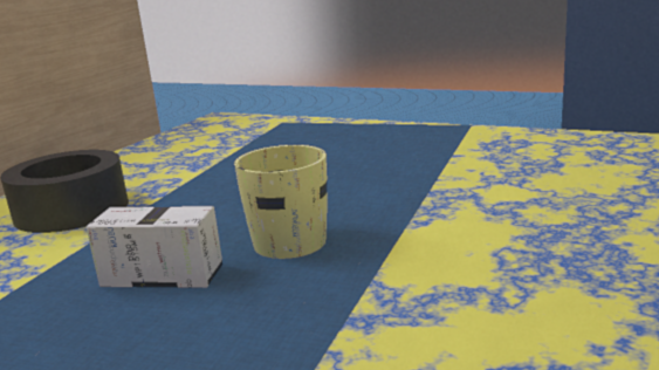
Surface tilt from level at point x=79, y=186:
90 deg
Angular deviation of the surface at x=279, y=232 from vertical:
6 deg
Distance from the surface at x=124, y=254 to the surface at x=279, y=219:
119 mm
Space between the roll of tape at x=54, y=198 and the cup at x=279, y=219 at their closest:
168 mm
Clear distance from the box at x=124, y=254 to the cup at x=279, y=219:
27 mm
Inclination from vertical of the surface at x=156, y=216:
90 deg
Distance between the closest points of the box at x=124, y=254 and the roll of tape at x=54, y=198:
113 mm
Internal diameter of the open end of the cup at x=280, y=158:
69 mm
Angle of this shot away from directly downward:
71 deg
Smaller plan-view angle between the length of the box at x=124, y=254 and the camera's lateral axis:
10 deg
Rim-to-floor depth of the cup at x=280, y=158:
69 mm
